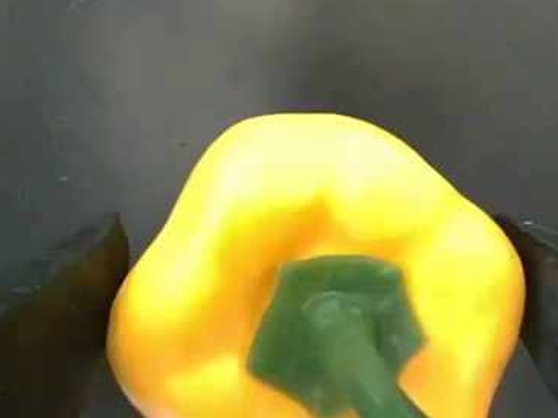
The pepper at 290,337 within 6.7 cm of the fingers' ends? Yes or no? Yes
